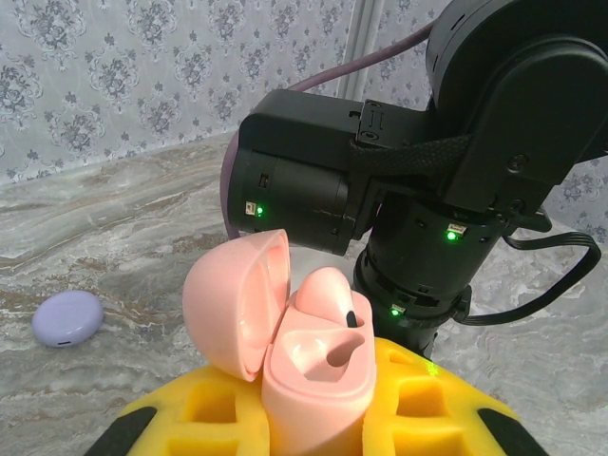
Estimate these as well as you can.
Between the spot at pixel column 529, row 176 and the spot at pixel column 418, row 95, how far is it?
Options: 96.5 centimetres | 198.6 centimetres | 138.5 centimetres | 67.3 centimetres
67.3 centimetres
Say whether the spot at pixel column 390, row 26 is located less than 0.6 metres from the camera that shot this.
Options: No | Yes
No
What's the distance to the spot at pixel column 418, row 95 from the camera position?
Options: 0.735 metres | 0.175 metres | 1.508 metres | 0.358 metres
0.735 metres
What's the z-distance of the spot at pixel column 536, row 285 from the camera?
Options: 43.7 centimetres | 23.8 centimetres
43.7 centimetres
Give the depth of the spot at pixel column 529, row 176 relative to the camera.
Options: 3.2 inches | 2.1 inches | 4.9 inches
4.9 inches
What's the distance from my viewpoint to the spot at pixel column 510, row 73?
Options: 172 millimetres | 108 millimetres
108 millimetres
